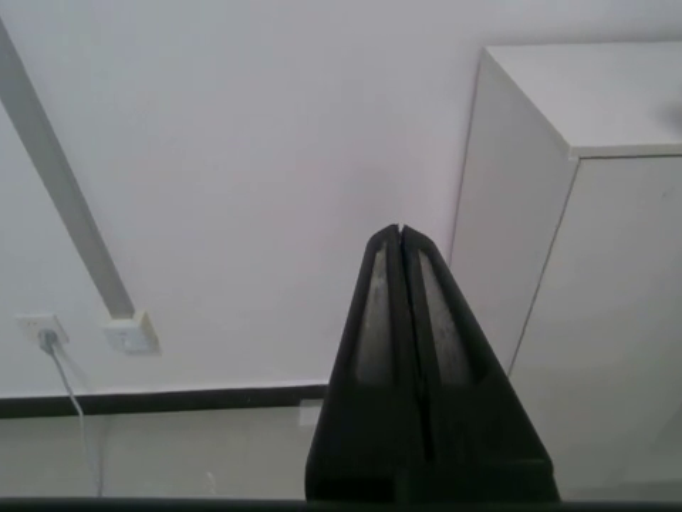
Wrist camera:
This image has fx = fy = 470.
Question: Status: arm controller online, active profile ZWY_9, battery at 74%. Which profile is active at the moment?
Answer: The active profile is ZWY_9.

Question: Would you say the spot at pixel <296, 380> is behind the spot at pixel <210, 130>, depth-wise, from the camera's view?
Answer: yes

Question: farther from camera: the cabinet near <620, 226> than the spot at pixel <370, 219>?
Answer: no

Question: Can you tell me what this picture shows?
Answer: A dark gripper points toward a pale wall with a dark baseboard, with a white cabinet on the right and a cord plugged into an outlet on the left.

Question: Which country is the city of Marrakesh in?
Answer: Marrakesh is in Morocco.

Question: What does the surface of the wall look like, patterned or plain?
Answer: Plain and smooth

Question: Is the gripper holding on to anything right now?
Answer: No, the gripper's fingers are closed together with nothing visible between them.

